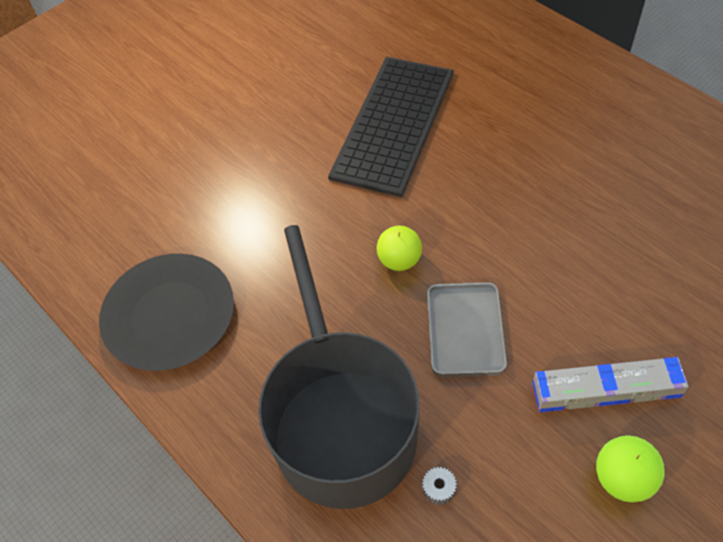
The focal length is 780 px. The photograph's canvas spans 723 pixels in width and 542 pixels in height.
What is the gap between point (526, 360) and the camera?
110.8cm

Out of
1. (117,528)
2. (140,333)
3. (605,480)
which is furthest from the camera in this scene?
(117,528)

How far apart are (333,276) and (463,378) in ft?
0.845

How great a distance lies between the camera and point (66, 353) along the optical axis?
1930 mm

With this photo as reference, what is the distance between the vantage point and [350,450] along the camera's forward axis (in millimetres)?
1047

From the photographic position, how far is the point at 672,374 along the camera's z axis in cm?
104.5

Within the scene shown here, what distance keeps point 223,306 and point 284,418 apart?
20.3 centimetres

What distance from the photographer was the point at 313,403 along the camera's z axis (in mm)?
1087

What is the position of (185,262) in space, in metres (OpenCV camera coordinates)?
(-0.274, -0.013, 1.217)

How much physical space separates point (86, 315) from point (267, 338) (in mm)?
286

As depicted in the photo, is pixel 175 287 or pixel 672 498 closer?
pixel 672 498

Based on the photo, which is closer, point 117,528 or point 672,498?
point 672,498

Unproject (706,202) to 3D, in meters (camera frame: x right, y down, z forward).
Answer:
(0.547, -0.108, 1.239)

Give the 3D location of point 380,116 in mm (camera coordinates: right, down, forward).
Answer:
(32, -268, 1360)

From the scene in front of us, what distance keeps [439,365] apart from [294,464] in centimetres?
24.6

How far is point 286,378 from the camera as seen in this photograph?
3.418ft

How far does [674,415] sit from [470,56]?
75.0 centimetres

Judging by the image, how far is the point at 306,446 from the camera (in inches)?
41.48

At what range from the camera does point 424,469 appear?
103.1cm

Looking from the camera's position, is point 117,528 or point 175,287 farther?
point 117,528

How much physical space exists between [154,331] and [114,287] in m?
0.098

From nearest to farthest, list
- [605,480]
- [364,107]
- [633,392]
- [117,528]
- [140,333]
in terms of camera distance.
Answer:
[605,480] < [633,392] < [140,333] < [364,107] < [117,528]

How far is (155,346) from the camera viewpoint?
1152mm
